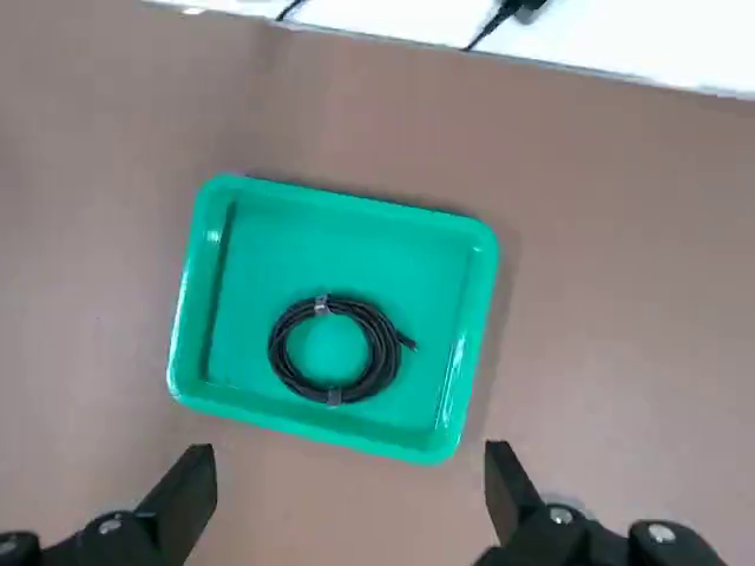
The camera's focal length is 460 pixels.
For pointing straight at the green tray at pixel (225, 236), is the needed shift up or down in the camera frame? up
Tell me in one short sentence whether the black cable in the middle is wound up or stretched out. The black cable is wound up into a loop.
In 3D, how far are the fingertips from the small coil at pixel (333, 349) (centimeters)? approximately 36.8 cm
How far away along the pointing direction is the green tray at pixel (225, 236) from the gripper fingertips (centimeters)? approximately 38.2 cm
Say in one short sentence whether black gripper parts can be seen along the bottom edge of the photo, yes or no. Yes, black gripper parts can be seen at the bottom left and bottom right.
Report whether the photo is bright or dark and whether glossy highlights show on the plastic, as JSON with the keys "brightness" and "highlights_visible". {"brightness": "bright", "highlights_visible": true}
